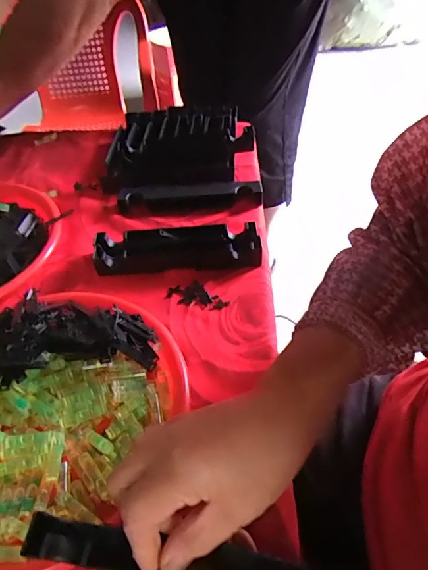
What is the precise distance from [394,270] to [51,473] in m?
0.312

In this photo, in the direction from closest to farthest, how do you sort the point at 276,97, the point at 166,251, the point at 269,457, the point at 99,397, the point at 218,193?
the point at 269,457 → the point at 99,397 → the point at 166,251 → the point at 218,193 → the point at 276,97

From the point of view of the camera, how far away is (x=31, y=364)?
14.72 inches

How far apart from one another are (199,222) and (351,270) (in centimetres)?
28.6

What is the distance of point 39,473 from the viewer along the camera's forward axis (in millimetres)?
346

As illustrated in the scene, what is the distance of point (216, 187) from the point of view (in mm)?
578

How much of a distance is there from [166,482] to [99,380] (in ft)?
0.611

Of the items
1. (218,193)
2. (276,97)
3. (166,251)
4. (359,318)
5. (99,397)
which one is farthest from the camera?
(276,97)

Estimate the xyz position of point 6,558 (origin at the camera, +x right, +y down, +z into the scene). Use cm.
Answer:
(-14.7, 19.4, 29.9)

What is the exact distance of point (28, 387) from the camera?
1.247 feet

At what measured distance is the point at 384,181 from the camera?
0.357 meters

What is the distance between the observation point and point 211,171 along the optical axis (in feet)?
2.038

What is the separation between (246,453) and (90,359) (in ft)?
0.678

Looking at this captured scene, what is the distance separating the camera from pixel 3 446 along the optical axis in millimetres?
351

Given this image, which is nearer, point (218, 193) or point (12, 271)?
point (12, 271)

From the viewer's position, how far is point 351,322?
0.974 feet

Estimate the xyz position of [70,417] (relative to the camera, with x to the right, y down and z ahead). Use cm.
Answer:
(-12.5, 11.5, 36.6)

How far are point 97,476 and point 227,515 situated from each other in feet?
0.469

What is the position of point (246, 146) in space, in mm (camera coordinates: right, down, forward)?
(49, -208, 633)

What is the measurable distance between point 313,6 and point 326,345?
2.387ft

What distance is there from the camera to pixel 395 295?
1.000ft

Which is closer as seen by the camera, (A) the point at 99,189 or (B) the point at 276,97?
(A) the point at 99,189
